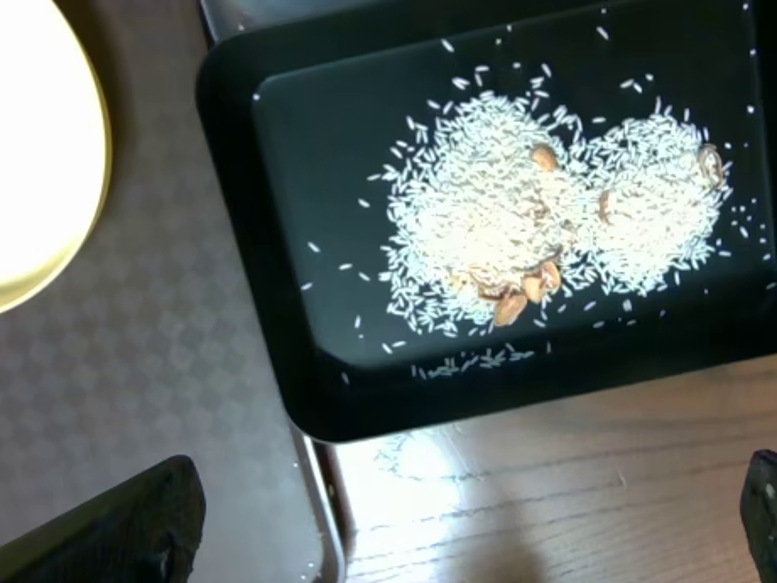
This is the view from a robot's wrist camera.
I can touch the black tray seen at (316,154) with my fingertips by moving 7 cm to the left, 2 cm up and 21 cm forward.
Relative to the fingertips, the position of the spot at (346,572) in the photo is lower.
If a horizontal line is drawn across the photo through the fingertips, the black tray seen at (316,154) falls above it.
